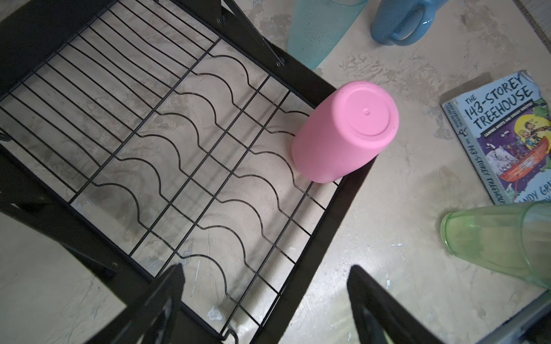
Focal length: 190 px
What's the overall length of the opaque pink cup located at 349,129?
0.119 m
